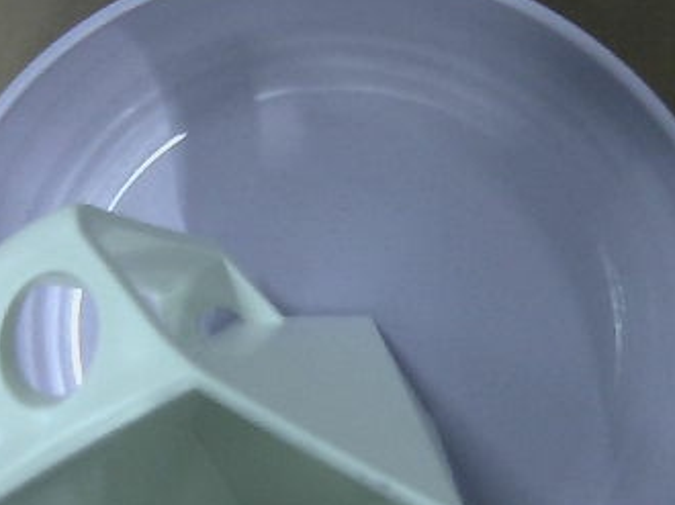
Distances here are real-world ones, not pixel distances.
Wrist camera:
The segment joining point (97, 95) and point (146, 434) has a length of 81 millimetres.
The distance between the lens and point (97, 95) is 225 millimetres.
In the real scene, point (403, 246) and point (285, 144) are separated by 39 millimetres, point to point.
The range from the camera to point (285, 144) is 232 millimetres.
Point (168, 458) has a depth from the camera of 208 millimetres.
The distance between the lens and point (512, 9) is 204 millimetres.
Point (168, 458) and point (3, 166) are 79 millimetres apart.
